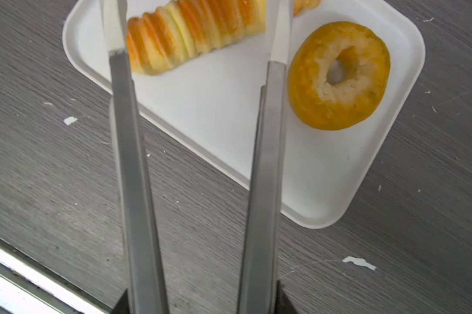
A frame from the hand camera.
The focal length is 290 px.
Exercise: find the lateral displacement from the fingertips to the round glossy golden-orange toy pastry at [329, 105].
Best guess: 4.4 inches right.
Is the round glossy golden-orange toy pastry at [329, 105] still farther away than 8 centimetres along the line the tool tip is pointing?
Yep
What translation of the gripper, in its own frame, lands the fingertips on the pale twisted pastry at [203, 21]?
Move 0.1 inches right, 2.1 inches up and 8.0 inches forward.
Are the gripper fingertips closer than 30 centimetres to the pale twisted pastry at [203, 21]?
Yep
